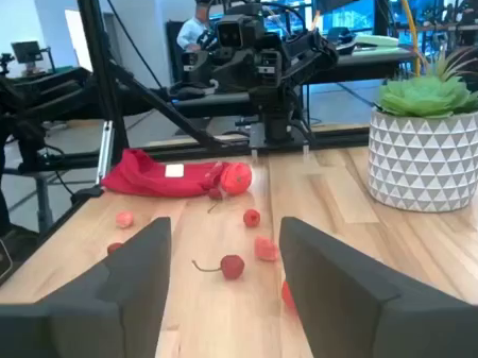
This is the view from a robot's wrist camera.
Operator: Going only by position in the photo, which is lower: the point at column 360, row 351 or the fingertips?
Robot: The point at column 360, row 351.
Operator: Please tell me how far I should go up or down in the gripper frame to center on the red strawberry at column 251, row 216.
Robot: 17.0cm down.
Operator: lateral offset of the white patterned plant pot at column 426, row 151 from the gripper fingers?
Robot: 26.6cm right.
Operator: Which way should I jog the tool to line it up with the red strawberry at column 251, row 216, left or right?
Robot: Right.
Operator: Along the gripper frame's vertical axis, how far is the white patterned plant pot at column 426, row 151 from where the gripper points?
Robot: 7.1cm down.
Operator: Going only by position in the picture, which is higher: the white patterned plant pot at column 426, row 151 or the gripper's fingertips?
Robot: The white patterned plant pot at column 426, row 151.
